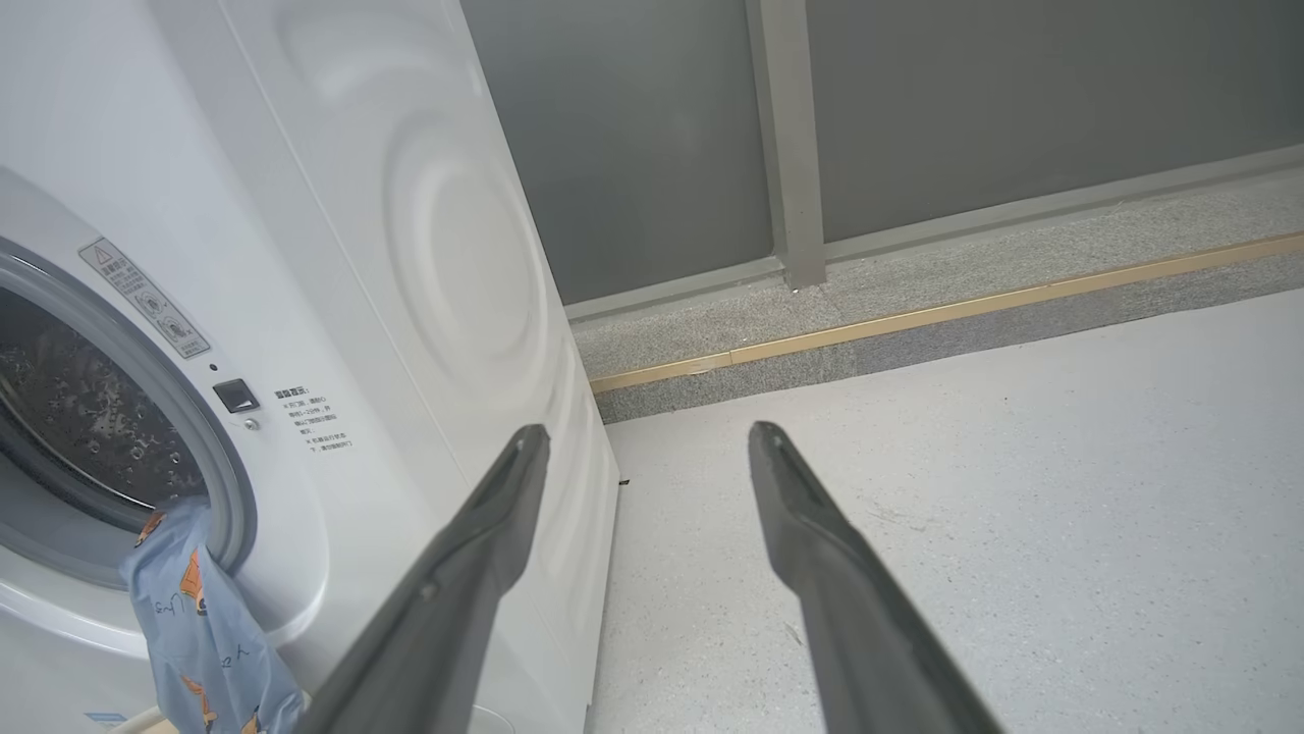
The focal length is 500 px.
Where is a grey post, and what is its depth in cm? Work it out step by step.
Position in the image: (785, 120)
Endpoints: (763, 145), (815, 140)
Apparent size = √((815 - 763)² + (145 - 140)²) = 52 px
Physical size ≈ 9.9 cm
Depth = focal length × physical size / apparent size = 500 × 9.9 / 52 = 95.2 cm
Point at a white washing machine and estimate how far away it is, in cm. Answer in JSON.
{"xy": [287, 345], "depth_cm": 28.6}
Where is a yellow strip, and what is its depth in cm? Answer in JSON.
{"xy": [1093, 278], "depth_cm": 90.3}
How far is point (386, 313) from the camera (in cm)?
34.2
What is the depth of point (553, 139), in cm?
105.3
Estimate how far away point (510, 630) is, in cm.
42.3
